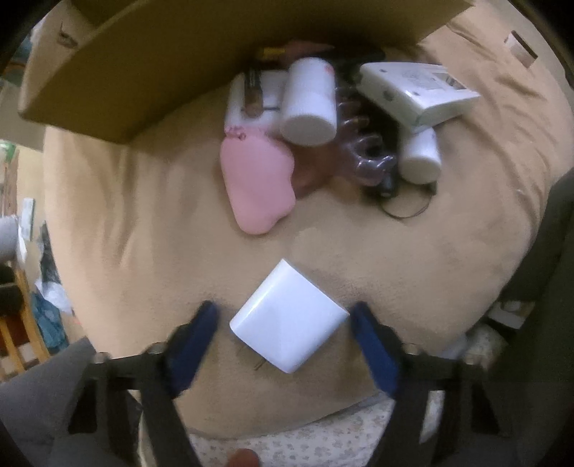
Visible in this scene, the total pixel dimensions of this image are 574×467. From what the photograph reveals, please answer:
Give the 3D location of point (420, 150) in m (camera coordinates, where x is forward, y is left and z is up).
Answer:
(0.094, -0.073, 0.050)

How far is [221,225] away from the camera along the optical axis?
122mm

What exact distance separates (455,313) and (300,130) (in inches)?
6.19

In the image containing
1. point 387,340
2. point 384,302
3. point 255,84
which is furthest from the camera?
point 384,302

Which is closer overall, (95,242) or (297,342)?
(297,342)

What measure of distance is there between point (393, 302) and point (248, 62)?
17.3cm

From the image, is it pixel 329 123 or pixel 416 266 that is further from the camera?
pixel 416 266

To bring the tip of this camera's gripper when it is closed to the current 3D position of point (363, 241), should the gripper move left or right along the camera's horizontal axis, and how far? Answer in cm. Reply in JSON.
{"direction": "right", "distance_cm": 4.5}

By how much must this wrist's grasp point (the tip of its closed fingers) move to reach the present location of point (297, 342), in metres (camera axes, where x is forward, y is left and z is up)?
(-0.028, -0.007, -0.014)

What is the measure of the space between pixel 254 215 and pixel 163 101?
0.097 m

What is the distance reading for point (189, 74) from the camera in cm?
8.9

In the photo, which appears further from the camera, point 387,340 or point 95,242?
point 95,242

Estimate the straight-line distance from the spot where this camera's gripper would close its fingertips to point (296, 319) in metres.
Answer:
0.028

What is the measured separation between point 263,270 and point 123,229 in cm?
10.3

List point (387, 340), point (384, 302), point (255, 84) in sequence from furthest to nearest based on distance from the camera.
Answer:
point (384, 302) → point (255, 84) → point (387, 340)

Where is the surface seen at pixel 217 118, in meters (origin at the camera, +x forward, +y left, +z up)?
(0.121, 0.043, 0.081)

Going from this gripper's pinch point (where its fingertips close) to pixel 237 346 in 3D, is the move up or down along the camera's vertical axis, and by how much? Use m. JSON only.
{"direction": "down", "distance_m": 0.028}

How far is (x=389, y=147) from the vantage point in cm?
10.9

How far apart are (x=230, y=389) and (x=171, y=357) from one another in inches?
3.12

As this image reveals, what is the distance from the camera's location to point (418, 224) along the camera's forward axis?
119mm

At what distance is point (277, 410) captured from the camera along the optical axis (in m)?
0.124

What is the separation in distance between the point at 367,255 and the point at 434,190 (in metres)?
0.065

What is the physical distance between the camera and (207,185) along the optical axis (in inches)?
4.81

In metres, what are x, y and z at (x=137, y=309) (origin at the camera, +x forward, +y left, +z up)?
(0.124, 0.102, -0.045)

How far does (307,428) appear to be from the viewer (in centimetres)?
12.3

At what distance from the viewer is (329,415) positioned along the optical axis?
12.3cm

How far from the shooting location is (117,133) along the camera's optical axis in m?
0.102
